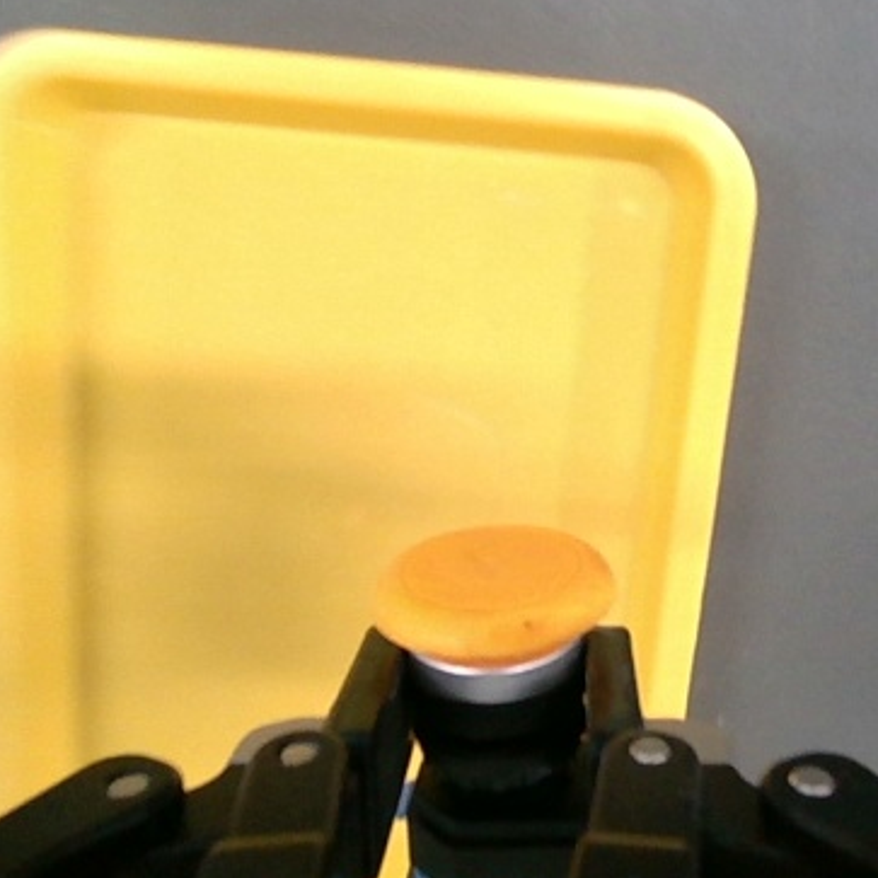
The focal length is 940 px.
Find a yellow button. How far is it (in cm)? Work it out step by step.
Location: (492, 596)
Edges: (378, 596), (613, 596)
Span in the image = 613 - 378 = 235 px
True span ≈ 3.7 cm
Depth = focal length * true span / span in the image = 940 * 3.7 / 235 = 14.8 cm
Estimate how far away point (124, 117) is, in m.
0.329
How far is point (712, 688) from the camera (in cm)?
38.3
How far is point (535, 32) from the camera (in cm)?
33.0
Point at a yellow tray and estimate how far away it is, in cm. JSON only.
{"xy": [298, 313], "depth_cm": 34.6}
